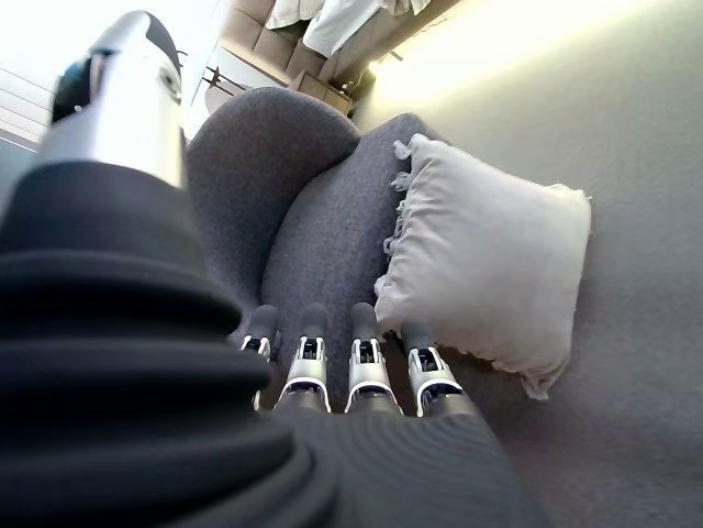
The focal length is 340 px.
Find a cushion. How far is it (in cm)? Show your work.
Position in the image: (489, 248)
Edge pixels: (398, 238), (574, 300)
Size in pixels = sqrt((574 - 398)^2 + (300 - 238)^2) = 187 px
True size ≈ 33.6 cm
Depth = focal length * true size / size in pixels = 340 * 33.6 / 187 = 61.1 cm
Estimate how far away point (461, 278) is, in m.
0.595
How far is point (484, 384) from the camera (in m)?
0.786
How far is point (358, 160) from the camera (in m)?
0.863
